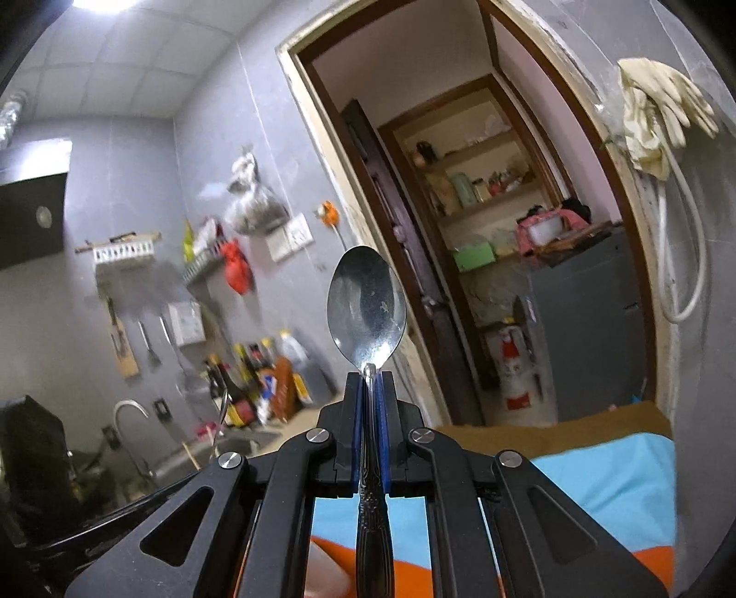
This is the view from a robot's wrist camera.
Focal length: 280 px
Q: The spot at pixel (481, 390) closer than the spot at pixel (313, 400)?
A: No.
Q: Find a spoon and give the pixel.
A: (367, 306)
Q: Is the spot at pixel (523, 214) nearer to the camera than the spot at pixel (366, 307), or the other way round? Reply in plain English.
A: In the comparison between the spot at pixel (366, 307) and the spot at pixel (523, 214), the closer to the camera is the spot at pixel (366, 307).
